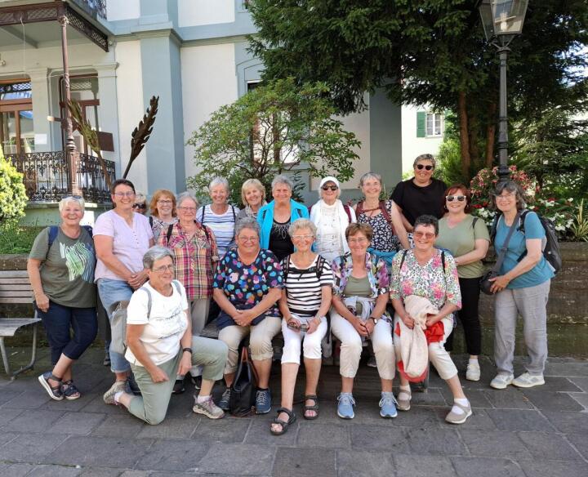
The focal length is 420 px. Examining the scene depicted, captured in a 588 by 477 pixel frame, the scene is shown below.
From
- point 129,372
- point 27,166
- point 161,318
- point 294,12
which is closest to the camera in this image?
point 161,318

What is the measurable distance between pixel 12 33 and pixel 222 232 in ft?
33.0

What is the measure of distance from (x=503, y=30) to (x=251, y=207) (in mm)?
3518

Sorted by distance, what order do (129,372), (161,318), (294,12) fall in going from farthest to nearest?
1. (294,12)
2. (129,372)
3. (161,318)

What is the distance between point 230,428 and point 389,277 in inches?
71.4

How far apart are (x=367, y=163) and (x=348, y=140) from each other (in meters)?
3.77

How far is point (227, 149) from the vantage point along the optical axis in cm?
646

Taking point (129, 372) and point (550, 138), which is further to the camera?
point (550, 138)

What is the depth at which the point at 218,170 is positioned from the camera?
669 cm

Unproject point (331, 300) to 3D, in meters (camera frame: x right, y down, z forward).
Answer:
(0.33, 0.55, 3.64)

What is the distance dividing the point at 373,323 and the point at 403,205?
150 cm

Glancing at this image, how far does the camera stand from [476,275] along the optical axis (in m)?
3.88

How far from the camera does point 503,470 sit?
8.46 ft

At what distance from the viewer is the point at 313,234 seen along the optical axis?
3.61 m

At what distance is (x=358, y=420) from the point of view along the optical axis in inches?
128

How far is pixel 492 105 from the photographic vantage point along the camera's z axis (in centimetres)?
749

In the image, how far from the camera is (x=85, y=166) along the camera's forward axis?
9.70m

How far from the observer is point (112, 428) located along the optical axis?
320 centimetres

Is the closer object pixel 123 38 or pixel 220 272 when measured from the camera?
pixel 220 272

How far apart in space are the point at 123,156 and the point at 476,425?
1020cm

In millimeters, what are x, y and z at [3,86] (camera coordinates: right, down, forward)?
(-8254, -4307, 11812)

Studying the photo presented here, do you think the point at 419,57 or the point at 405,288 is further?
the point at 419,57

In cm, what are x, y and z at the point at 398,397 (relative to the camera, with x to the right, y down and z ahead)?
(87, 133, 347)
